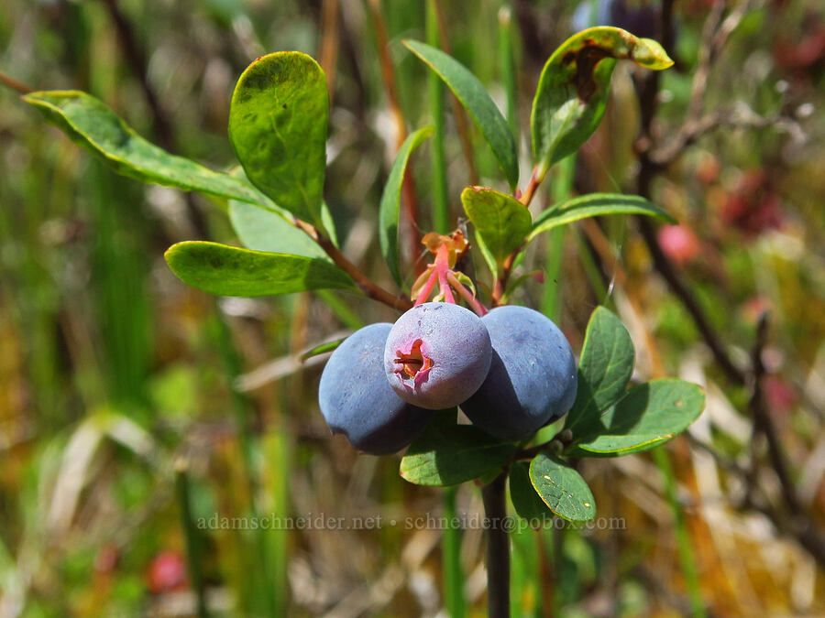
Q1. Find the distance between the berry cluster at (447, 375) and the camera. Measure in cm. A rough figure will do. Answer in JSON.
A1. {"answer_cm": 7}

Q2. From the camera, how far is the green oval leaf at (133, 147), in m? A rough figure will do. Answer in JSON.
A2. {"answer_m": 0.08}

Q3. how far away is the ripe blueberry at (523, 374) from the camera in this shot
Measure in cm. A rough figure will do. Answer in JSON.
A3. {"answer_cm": 7}

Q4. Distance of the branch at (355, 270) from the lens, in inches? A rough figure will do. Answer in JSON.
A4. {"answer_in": 3}

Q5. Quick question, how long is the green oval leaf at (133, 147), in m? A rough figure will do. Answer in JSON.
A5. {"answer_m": 0.02}

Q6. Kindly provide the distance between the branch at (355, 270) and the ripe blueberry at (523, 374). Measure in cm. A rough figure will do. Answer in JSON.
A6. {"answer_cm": 2}

